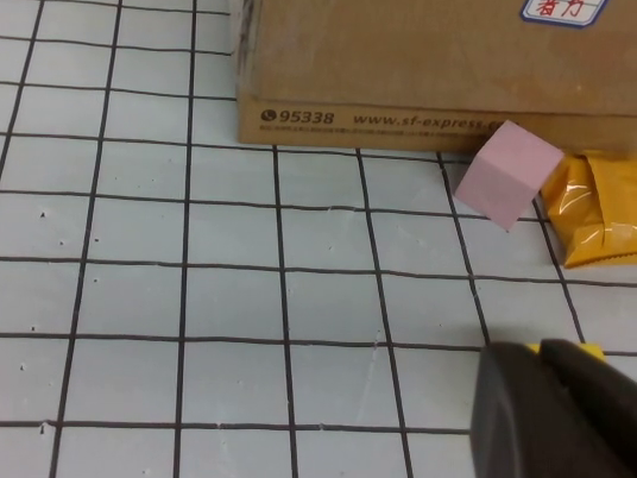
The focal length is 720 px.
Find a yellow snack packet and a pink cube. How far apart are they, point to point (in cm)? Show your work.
Yellow snack packet: at (591, 190), depth ~ 37.6 cm
Pink cube: at (513, 164), depth ~ 37.0 cm
Difference in the image plane ~ 4.4 cm
Depth difference = 37.6 - 37.0 = 0.6 cm
Distance = sqrt(difference in the image plane**2 + depth difference**2) = sqrt(4.4**2 + 0.6**2) = 4.4 cm
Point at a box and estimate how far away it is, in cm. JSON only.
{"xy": [414, 33], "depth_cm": 33.9}
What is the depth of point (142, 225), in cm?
36.5
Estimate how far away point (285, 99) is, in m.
0.374
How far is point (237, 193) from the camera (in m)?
0.385
